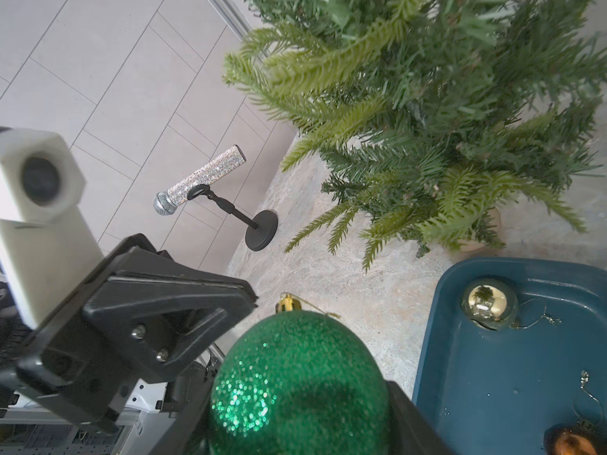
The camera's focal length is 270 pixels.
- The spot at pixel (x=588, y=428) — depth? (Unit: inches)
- The depth is 9.8 in.
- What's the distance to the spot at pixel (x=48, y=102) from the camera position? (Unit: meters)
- Approximately 0.540 m.
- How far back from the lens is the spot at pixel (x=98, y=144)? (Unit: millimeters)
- Depth: 601 mm.
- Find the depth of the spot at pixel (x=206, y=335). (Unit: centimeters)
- The depth is 16.4 cm.
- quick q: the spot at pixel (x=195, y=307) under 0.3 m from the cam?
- Yes
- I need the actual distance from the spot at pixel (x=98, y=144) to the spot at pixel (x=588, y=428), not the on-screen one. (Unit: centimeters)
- Roughly 89.2 cm in a straight line.
